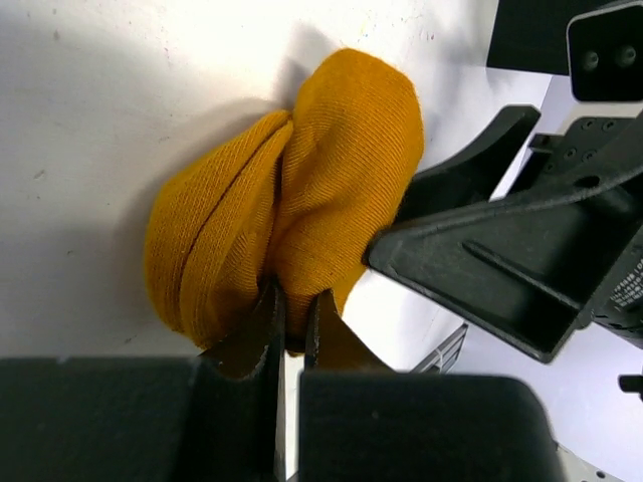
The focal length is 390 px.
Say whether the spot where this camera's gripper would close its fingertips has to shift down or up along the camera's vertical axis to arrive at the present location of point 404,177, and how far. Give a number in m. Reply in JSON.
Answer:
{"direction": "up", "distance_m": 0.040}

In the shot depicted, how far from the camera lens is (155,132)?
101 mm

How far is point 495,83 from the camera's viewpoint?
1.148 ft

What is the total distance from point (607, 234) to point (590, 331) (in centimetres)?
58.6

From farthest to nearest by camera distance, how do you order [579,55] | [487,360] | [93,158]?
[487,360], [579,55], [93,158]

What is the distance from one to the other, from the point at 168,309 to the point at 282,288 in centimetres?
3.6

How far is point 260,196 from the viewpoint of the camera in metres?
0.12

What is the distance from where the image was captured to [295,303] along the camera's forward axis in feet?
0.39

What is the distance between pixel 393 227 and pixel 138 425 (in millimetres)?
113

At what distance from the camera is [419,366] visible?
48.6cm

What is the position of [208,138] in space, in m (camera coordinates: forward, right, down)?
(0.115, -0.033, -0.031)

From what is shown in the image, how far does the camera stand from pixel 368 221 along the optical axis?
130 mm

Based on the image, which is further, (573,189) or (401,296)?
(401,296)

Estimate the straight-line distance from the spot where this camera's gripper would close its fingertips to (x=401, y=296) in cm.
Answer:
19.5

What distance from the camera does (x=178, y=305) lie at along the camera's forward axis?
11.2 cm

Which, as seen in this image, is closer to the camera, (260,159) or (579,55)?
(260,159)

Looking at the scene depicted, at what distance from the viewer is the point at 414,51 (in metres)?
0.20

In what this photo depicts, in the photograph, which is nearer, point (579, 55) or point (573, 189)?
point (573, 189)

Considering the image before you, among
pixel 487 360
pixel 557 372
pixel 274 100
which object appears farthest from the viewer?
pixel 487 360

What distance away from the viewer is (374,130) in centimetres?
12.0

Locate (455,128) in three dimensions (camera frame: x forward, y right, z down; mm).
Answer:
(297, 103, -88)

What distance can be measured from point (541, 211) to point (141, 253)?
0.13 meters

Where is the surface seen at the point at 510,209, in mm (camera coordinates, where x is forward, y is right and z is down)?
(135, 66, -12)

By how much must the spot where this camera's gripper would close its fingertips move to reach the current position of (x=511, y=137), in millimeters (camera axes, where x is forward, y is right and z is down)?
(47, 103, -71)

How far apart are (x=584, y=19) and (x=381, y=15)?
105 millimetres

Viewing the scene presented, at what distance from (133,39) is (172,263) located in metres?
0.06

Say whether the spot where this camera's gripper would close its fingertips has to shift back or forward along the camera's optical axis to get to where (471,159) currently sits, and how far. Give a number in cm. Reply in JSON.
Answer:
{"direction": "forward", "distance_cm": 4.5}
